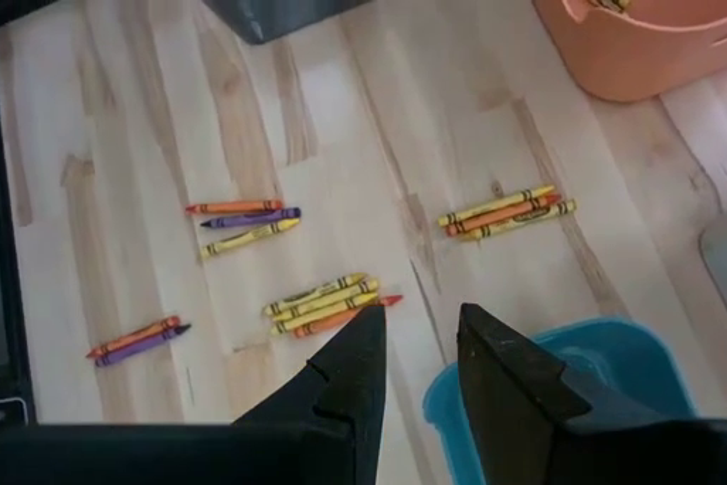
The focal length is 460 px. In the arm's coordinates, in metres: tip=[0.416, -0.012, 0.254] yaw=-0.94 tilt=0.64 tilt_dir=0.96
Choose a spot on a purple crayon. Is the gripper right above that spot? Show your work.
Purple crayon: at (155, 341)
Spot straight below the gripper: (480, 355)
Gap right in the image ≈ -0.273 m
Gap up in the image ≈ 0.011 m
Image right, in the arm's axes = (cos(yaw), sin(yaw)) = (cos(-0.94), sin(-0.94)) = (0.590, -0.808)
Image up, in the arm's axes = (-sin(yaw), cos(yaw)) = (0.808, 0.590)
Move = gap right * image right + gap up * image up = -0.273 * (0.590, -0.808) + 0.011 * (0.808, 0.590) = (-0.152, 0.227) m
New position = tip + move = (0.416, -0.012) + (-0.152, 0.227) = (0.264, 0.215) m
Length of the move = sqrt((-0.152)^2 + 0.227^2) = 0.273 m
Lined up (within 0.02 m)? 0.273 >= 0.02, so no
